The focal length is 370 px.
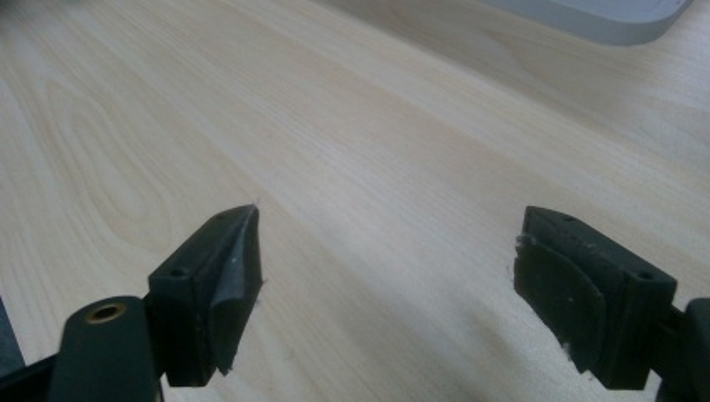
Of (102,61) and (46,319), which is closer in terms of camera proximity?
(46,319)

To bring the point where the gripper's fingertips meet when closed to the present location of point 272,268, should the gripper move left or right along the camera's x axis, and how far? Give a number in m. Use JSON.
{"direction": "left", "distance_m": 0.042}

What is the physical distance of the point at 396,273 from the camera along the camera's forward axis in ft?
0.450

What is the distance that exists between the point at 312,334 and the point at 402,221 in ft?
0.181

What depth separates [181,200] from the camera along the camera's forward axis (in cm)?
17.0

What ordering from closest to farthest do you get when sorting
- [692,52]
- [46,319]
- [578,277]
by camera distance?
[578,277]
[46,319]
[692,52]

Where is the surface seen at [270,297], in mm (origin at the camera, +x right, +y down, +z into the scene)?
(-32, 37, 139)

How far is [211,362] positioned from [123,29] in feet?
0.945

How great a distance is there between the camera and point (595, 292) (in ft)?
0.222

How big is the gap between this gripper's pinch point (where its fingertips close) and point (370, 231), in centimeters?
3.6

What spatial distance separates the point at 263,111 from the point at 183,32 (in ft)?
0.361

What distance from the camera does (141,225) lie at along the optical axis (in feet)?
0.545

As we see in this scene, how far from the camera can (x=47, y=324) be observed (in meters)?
0.147

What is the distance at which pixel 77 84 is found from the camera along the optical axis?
234mm

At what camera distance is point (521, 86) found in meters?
0.177

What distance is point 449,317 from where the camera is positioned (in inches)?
4.98

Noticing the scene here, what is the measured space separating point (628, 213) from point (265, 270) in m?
0.141

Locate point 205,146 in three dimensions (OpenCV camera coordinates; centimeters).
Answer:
(-7.7, -2.8, 18.7)

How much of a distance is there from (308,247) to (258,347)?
4.1cm

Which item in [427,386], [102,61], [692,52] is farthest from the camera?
[102,61]

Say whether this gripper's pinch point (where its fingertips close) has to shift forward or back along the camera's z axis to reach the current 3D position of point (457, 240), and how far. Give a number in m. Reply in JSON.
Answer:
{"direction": "forward", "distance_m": 0.028}

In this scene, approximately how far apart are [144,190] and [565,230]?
178 millimetres

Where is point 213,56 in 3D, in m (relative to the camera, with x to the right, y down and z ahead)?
(-0.089, -0.091, 0.228)

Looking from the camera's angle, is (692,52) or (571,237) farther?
(692,52)

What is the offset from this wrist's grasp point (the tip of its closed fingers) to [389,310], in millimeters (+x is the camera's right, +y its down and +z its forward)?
(4, 33, 18)

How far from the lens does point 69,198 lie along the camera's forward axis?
181 millimetres

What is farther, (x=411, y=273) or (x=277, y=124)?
(x=277, y=124)
